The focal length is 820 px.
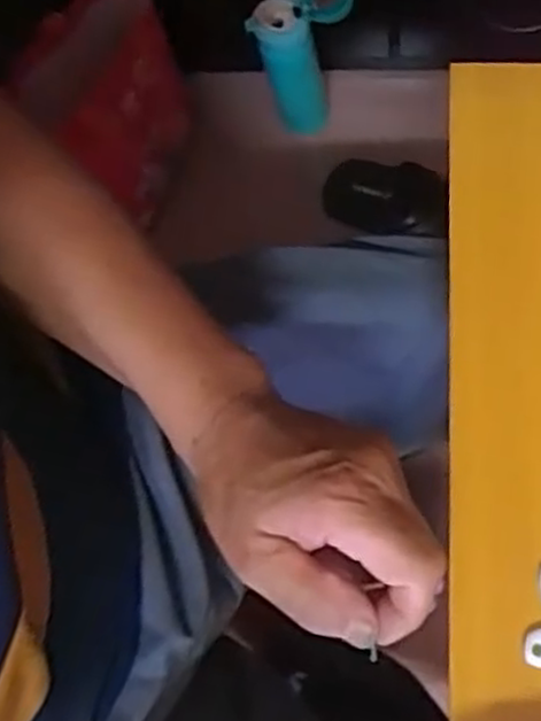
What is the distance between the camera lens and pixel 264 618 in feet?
2.276

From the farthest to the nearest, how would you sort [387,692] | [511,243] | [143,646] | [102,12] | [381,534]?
1. [102,12]
2. [387,692]
3. [143,646]
4. [511,243]
5. [381,534]

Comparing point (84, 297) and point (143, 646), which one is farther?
point (143, 646)

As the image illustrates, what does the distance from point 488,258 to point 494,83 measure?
10.6cm

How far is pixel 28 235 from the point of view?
1.386 feet

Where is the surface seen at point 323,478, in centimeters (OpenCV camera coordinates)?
(2.3, 4.7, 36.0)

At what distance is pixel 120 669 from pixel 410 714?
0.235 metres

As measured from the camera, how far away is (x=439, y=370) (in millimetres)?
510

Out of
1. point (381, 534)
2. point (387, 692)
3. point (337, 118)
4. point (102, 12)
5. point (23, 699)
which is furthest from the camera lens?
point (337, 118)

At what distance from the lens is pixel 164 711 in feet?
1.735

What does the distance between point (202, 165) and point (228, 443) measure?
0.699m

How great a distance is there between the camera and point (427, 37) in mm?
914

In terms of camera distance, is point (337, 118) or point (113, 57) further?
point (337, 118)

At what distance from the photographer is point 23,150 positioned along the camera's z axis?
16.68 inches

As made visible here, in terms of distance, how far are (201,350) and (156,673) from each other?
191mm

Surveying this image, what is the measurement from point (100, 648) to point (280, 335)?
19.4cm

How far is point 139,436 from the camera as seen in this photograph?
513 mm

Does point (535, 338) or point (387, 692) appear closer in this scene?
point (535, 338)

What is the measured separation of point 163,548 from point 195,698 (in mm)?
93

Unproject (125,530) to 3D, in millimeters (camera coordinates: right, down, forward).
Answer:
(-79, 92, 507)

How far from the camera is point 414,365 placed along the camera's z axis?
51.6cm

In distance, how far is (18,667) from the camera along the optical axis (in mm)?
380

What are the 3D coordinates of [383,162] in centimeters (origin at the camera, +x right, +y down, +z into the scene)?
(13.3, -23.6, 94.8)
